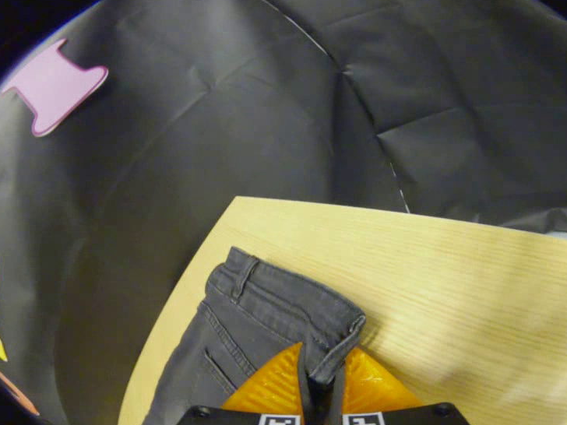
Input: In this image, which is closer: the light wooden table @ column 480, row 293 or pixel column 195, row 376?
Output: the light wooden table @ column 480, row 293
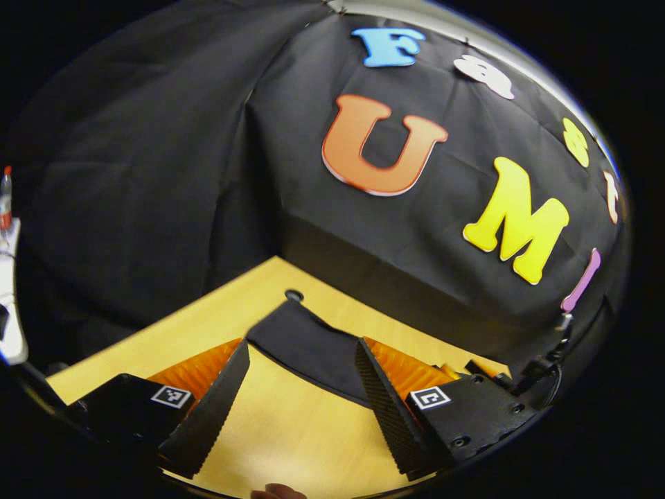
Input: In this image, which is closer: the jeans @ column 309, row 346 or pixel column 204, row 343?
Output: pixel column 204, row 343
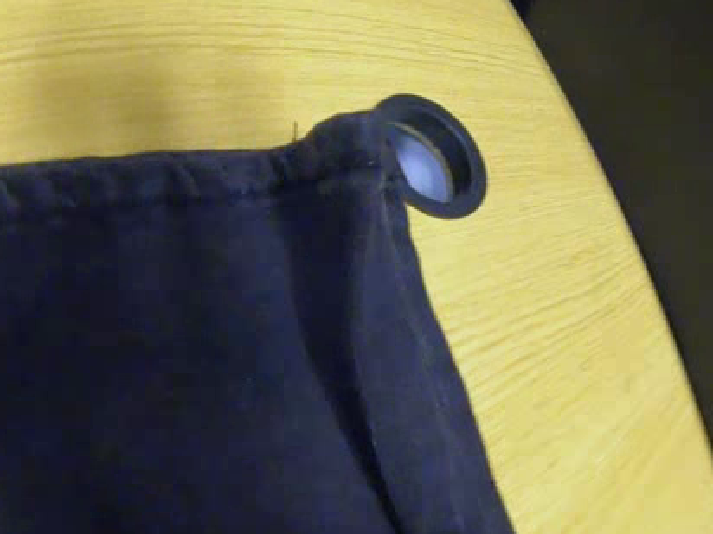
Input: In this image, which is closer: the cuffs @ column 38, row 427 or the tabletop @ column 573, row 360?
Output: the cuffs
